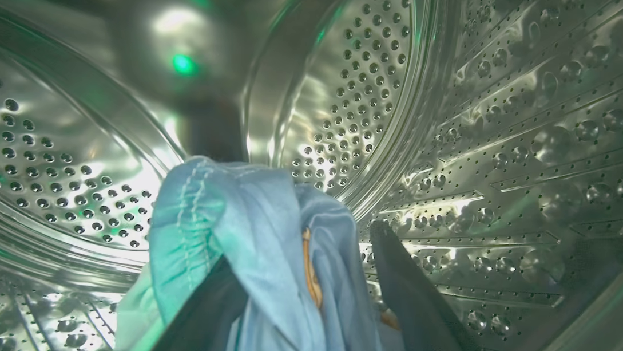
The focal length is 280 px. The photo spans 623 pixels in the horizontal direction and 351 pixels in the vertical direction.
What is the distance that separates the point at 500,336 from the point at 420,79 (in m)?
0.236

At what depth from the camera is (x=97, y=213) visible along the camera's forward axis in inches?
11.41

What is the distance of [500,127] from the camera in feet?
0.751

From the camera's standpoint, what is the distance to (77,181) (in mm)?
276

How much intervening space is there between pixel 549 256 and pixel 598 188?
52mm

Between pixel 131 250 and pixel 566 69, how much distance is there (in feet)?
1.386

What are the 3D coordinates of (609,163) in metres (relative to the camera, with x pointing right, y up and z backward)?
(0.179, 0.007, -0.155)

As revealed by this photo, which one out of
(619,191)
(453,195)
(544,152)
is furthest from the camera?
(453,195)

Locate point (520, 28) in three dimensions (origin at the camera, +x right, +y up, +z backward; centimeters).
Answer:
(16.3, 11.5, -20.8)

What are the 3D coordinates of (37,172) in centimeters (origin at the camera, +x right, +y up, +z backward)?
(-25.5, 0.3, -25.9)

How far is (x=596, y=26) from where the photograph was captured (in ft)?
0.531

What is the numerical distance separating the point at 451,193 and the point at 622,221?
12.9cm

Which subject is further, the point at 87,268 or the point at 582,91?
the point at 87,268

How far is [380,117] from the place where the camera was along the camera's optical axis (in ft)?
1.018

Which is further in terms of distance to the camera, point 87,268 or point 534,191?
point 87,268

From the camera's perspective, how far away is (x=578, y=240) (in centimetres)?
16.3

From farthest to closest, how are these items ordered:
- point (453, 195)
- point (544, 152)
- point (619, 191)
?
1. point (453, 195)
2. point (544, 152)
3. point (619, 191)

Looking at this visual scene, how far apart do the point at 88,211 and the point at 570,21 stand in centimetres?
44.2

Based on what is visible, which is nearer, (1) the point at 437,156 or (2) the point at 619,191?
(2) the point at 619,191

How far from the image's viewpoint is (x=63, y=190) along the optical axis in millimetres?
273

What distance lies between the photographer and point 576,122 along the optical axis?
176 mm

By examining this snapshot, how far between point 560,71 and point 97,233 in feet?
1.425

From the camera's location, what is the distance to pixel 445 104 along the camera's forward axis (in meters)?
0.282
